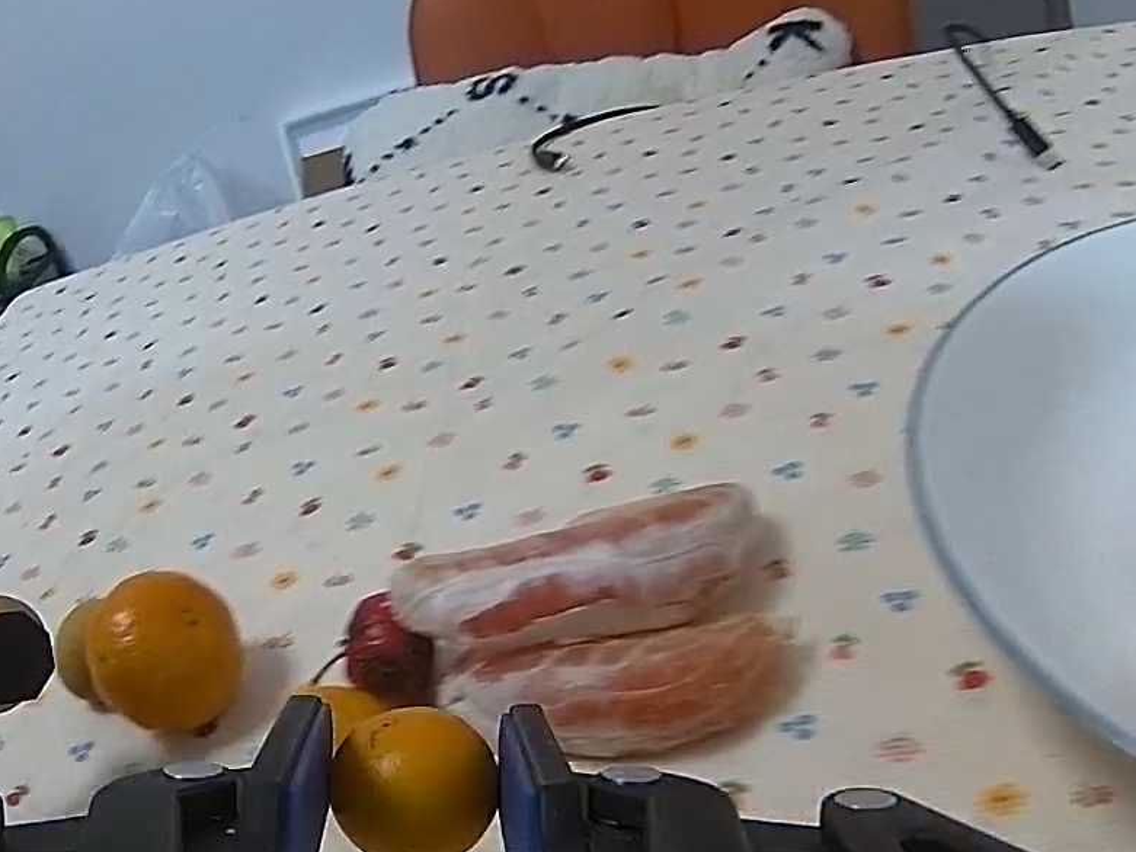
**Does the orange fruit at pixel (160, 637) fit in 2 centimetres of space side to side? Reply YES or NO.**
NO

